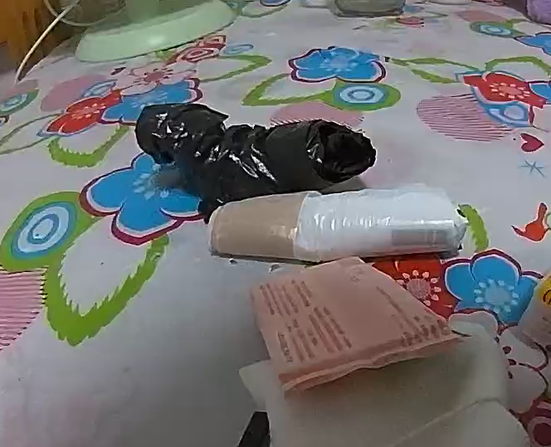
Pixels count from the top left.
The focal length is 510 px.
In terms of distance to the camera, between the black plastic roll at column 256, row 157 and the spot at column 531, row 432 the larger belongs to the black plastic roll at column 256, row 157.
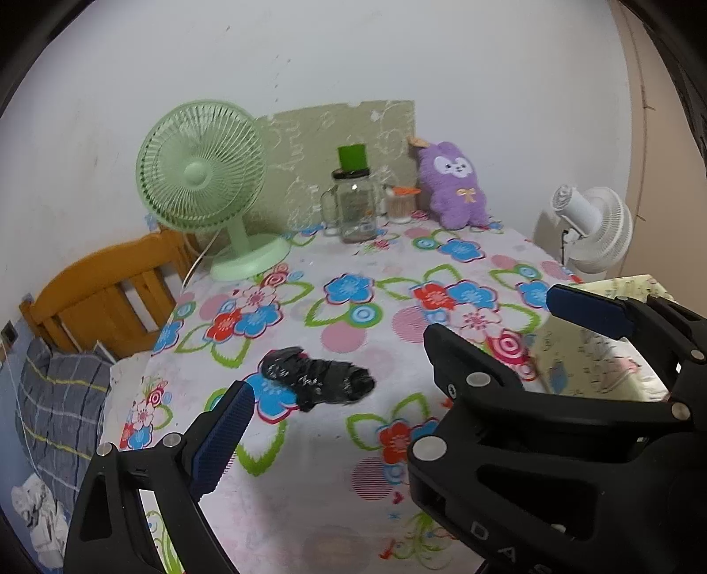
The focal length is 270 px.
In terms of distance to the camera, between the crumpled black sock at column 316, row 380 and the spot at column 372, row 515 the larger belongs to the crumpled black sock at column 316, row 380.
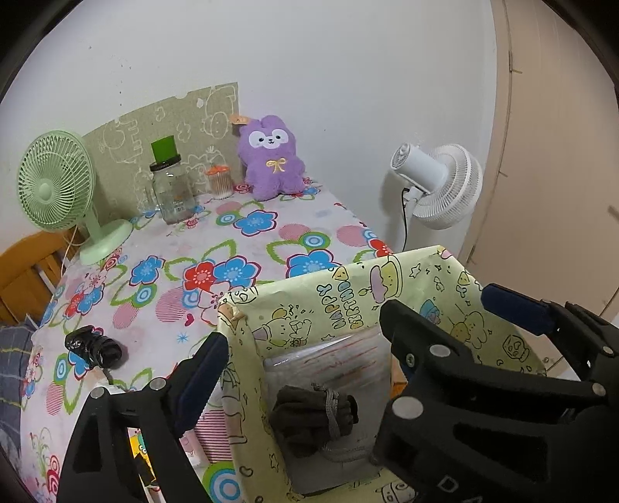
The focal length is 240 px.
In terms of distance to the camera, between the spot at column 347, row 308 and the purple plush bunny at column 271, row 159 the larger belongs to the purple plush bunny at column 271, row 159.
